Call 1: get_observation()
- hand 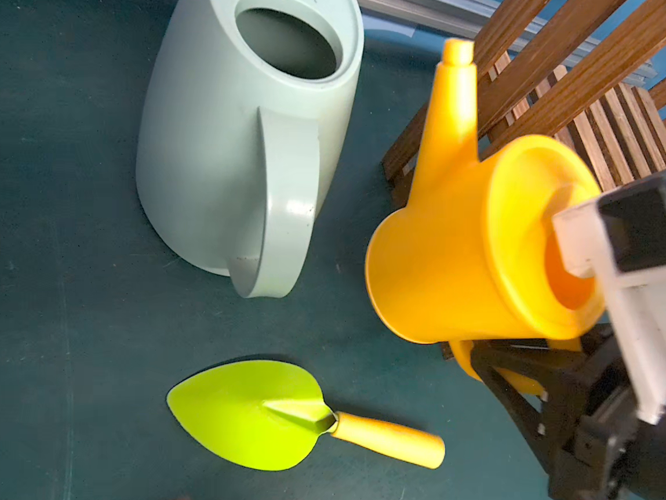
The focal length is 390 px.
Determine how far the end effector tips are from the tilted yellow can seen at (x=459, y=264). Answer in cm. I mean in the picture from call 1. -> 11.0 cm.
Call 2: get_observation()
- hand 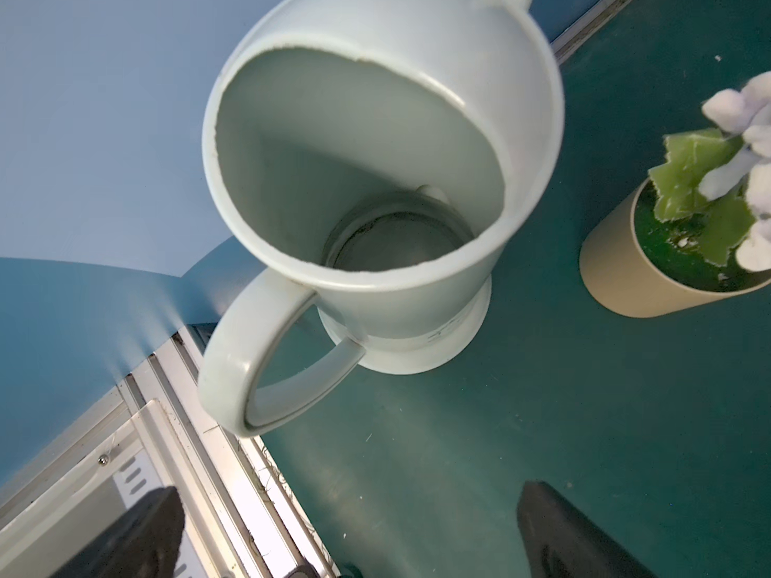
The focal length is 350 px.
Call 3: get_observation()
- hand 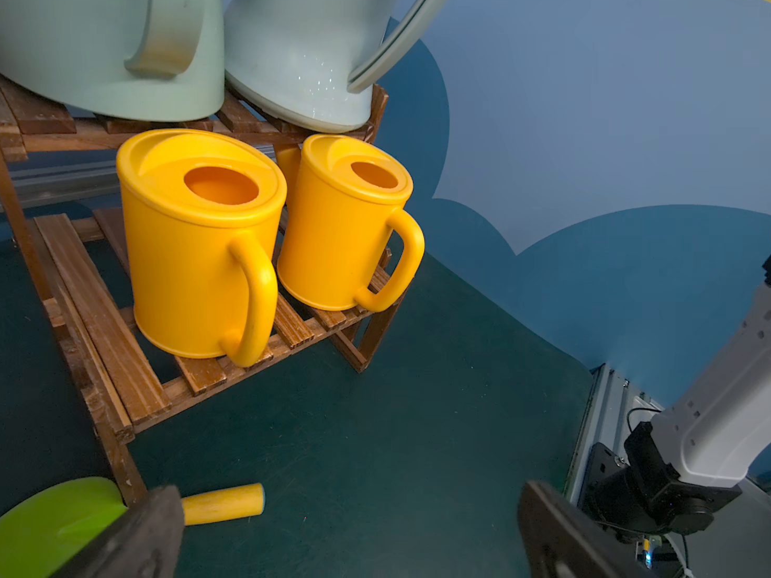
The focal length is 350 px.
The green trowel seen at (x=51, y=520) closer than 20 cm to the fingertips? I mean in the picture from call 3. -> No.
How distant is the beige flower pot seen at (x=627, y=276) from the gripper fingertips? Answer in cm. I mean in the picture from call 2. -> 22.0 cm.
